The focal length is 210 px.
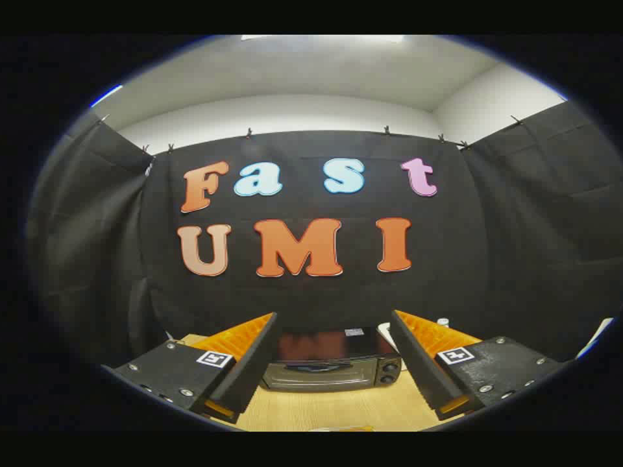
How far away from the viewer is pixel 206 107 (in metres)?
1.306

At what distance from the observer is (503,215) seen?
0.757 m

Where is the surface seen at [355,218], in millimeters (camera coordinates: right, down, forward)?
(192, -74, 910)

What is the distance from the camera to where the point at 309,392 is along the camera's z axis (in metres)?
0.446

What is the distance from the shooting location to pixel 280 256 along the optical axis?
0.899 meters

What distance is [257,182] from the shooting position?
939 millimetres

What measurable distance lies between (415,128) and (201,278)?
1933mm

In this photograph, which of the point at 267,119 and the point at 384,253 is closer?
the point at 384,253

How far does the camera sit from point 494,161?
2.563ft

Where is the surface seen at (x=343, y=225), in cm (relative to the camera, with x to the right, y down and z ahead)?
(13.7, -4.1, 90.6)

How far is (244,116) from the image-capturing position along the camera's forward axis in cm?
131.2

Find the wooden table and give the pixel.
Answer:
[335, 408]

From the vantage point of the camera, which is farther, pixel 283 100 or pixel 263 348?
pixel 283 100

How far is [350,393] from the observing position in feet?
1.403

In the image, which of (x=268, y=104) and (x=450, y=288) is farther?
(x=268, y=104)

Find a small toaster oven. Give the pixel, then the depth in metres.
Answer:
(332,368), 0.447 metres

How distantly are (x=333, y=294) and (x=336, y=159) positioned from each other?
27.89 inches

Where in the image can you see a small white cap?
(443, 322)

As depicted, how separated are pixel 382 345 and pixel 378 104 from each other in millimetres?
1899

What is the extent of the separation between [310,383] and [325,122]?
5.495 ft
